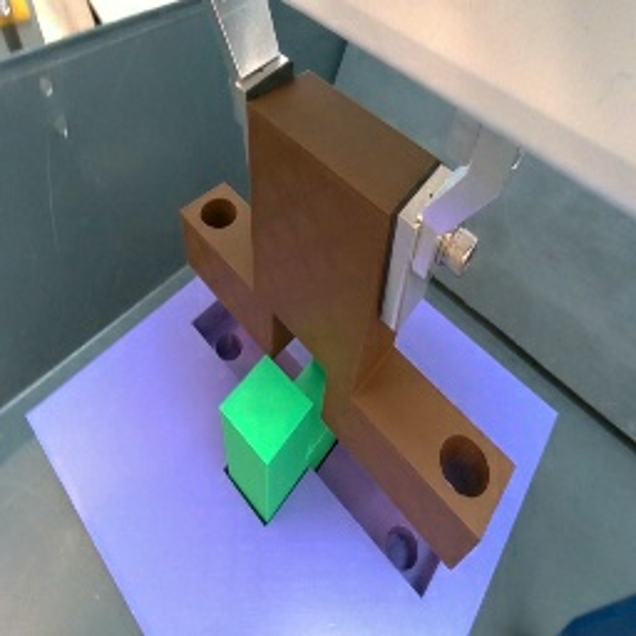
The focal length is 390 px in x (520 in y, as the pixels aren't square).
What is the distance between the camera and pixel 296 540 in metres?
0.197

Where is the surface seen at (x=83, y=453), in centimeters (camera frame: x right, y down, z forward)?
(-12.4, 5.5, 20.9)

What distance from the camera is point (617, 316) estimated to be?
303 mm

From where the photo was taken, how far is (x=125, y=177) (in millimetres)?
300

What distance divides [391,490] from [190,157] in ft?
0.887

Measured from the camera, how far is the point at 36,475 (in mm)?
253

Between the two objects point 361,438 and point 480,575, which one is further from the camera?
point 480,575

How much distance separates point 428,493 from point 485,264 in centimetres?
24.9

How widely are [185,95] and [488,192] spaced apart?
0.935 ft

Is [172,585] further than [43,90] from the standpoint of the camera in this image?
No

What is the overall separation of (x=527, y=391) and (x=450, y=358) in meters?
0.052

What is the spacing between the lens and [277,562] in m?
0.191

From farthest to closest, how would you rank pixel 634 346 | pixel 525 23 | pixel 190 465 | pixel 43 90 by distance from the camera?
pixel 634 346, pixel 43 90, pixel 190 465, pixel 525 23

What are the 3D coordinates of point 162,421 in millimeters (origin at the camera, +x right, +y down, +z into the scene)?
(-86, 45, 223)

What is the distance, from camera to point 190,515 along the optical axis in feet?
0.652

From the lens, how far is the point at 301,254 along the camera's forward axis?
0.460 ft

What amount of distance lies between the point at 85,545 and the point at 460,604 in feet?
0.714

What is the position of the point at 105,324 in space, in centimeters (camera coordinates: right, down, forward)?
(-16.9, 0.4, 31.7)

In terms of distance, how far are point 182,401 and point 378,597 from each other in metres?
0.134

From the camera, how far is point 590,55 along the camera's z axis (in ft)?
0.189

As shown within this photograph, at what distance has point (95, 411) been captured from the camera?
0.728 ft

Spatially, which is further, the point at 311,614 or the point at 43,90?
the point at 43,90

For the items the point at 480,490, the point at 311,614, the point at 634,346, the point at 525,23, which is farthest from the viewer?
the point at 634,346
